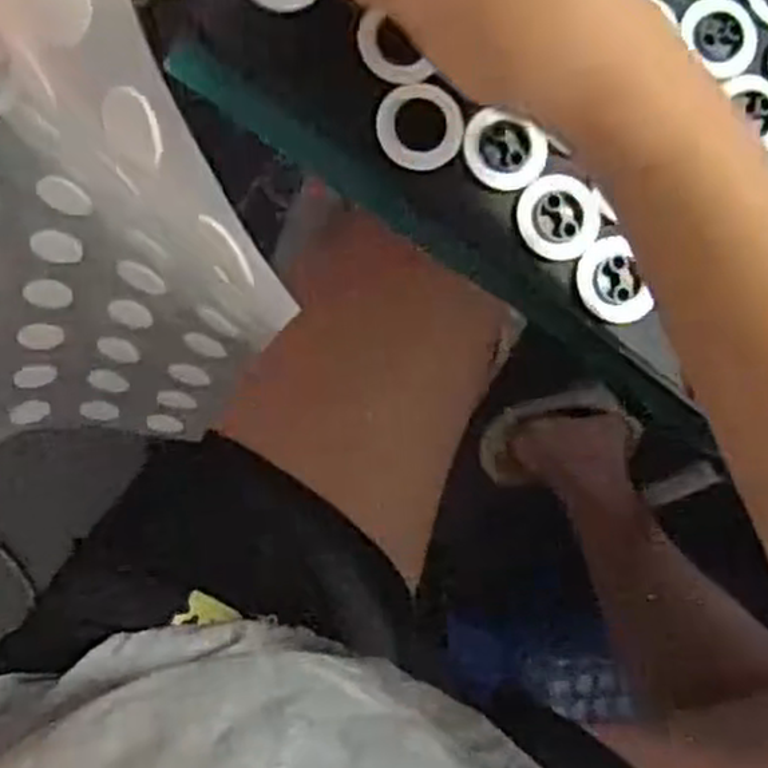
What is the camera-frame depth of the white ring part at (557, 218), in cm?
32.1
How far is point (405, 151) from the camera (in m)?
0.311
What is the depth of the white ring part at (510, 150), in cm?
31.8
